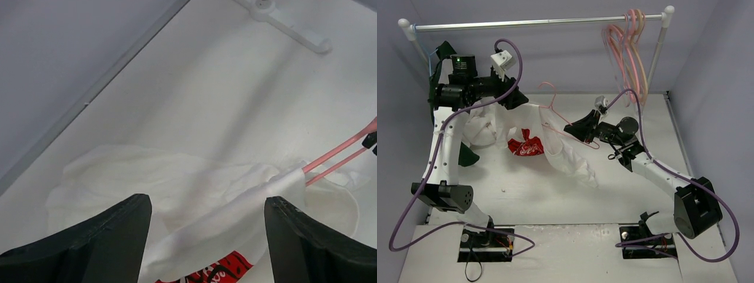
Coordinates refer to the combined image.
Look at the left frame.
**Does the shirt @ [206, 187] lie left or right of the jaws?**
Left

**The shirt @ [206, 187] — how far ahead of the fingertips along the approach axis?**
About 23.5 cm

